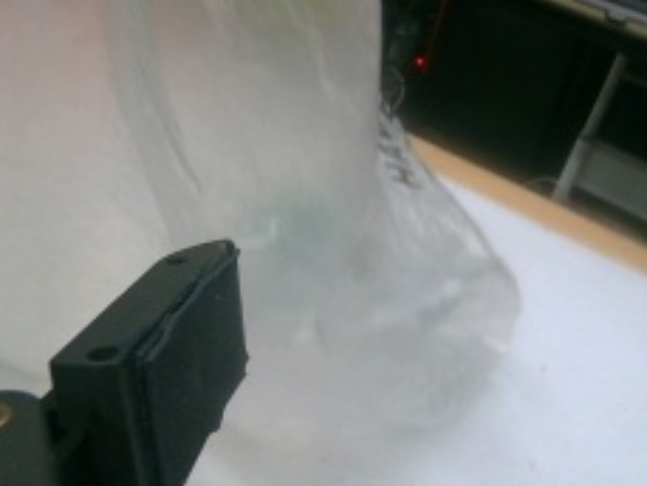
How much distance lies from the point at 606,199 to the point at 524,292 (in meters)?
1.435

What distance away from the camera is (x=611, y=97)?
1.535 m

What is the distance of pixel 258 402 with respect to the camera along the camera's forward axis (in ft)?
0.896

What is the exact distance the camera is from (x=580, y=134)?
159.4 centimetres

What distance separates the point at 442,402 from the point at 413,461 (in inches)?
1.56

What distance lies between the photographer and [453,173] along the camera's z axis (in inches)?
21.50

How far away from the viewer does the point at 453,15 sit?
73.89 inches

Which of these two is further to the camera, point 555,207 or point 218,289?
point 555,207

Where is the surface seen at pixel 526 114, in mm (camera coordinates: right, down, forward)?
(591, -374, 1728)

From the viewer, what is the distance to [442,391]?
292 mm

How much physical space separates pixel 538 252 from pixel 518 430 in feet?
0.596

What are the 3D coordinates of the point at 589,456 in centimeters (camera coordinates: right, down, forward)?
(12.6, 10.2, 27.5)

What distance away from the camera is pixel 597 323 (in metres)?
0.368

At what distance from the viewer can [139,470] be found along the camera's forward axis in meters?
0.072

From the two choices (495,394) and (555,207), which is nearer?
(495,394)

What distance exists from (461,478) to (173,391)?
0.209 m

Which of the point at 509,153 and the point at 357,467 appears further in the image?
the point at 509,153
